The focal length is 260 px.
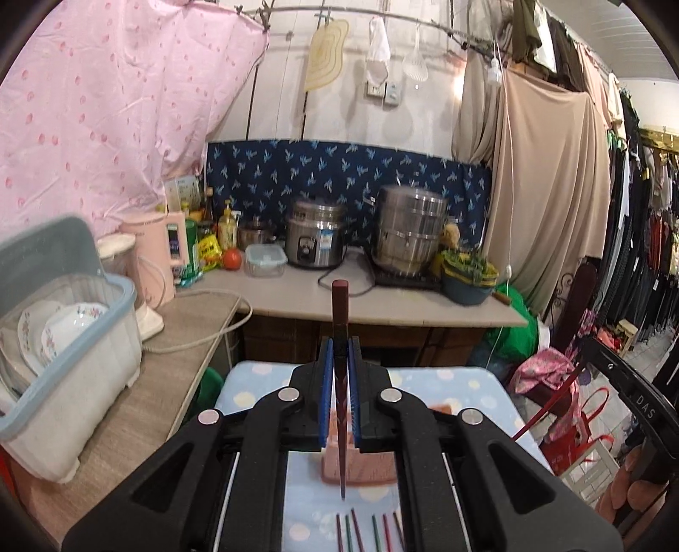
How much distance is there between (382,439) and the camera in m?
0.062

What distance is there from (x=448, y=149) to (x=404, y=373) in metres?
1.217

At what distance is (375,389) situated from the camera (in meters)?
0.081

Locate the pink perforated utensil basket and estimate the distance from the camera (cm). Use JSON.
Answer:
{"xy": [369, 465], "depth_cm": 29.7}

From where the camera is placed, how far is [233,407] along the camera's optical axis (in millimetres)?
452

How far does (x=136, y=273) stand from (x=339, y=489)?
646 millimetres

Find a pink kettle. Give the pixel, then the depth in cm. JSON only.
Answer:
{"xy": [161, 250], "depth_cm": 58.1}

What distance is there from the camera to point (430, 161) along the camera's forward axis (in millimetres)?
1148

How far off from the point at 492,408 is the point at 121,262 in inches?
36.18

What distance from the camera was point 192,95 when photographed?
0.733m

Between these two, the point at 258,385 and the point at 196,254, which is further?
the point at 196,254

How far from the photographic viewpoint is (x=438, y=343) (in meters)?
1.004

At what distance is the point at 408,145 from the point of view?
122.2 centimetres

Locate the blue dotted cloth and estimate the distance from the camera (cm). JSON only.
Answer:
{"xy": [263, 382], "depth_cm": 53.3}

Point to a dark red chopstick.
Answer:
[340,314]

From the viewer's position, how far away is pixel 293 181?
1166 millimetres

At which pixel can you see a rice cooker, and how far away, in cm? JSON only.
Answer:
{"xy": [314, 237], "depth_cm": 97.3}

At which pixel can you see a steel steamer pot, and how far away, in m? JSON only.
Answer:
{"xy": [409, 229], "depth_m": 0.901}

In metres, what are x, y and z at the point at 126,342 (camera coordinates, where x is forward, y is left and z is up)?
(0.322, 0.357, -0.113)

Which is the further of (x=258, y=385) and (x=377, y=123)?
(x=377, y=123)

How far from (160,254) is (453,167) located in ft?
4.282

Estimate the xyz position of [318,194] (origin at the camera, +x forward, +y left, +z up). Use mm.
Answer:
(1199, 98, 387)

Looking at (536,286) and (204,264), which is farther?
(536,286)
